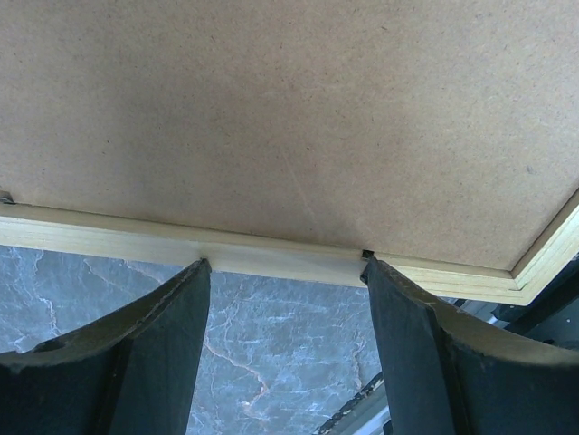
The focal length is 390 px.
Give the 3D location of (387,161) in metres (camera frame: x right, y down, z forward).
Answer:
(0.031, -0.018, 0.125)

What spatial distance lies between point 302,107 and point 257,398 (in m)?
0.21

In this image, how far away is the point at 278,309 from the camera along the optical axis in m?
0.20

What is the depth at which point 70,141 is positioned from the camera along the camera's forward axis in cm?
12.4

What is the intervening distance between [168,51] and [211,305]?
0.12 metres

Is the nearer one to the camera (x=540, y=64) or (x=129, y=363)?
(x=129, y=363)

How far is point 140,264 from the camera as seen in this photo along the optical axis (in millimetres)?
174

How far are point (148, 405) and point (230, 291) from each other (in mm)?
102

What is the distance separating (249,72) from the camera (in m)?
0.11

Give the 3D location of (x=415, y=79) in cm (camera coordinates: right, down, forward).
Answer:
(3.5, -3.8, 10.7)

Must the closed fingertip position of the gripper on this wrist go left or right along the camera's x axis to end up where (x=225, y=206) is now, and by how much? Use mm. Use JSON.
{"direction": "left", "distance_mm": 23}

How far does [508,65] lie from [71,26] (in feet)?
0.38

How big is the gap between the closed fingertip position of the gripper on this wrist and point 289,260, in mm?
3

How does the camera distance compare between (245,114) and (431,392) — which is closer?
(431,392)

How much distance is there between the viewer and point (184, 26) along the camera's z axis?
3.97 inches

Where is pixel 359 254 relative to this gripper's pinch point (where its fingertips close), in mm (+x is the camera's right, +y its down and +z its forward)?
(27, -5, 2)

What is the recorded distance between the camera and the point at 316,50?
4.08 inches

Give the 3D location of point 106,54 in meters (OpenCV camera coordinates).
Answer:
(-0.049, -0.044, 0.106)

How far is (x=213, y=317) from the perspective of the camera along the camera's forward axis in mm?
200

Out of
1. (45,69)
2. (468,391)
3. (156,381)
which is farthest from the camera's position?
(45,69)

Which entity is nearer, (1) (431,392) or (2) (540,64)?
(1) (431,392)

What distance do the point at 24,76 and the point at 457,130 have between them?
126 mm

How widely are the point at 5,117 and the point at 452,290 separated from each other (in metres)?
0.17

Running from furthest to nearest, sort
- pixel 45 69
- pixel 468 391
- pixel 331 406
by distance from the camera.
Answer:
pixel 331 406, pixel 45 69, pixel 468 391

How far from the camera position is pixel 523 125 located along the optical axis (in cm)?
11.5

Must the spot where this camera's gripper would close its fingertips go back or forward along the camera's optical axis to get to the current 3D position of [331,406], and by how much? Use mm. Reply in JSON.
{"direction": "forward", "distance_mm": 119}

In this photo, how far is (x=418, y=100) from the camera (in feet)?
0.36
